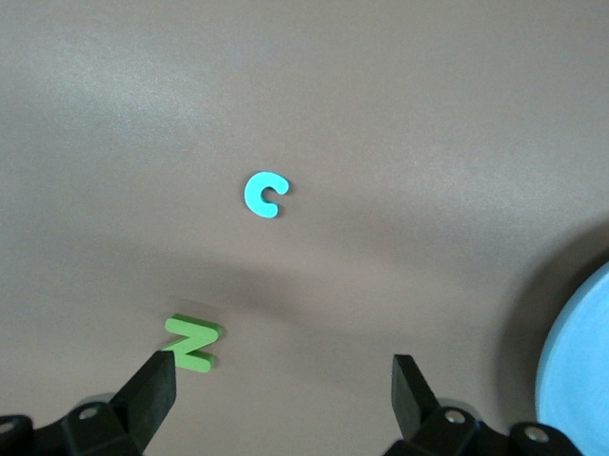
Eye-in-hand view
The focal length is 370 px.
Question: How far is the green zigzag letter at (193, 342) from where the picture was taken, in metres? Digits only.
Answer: 0.218

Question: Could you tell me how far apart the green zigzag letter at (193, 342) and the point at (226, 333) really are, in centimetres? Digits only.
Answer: 2.0

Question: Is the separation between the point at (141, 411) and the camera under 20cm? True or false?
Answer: True.

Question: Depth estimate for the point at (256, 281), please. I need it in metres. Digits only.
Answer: 0.219

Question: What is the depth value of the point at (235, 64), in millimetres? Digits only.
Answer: 198

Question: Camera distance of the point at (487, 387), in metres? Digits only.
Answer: 0.232

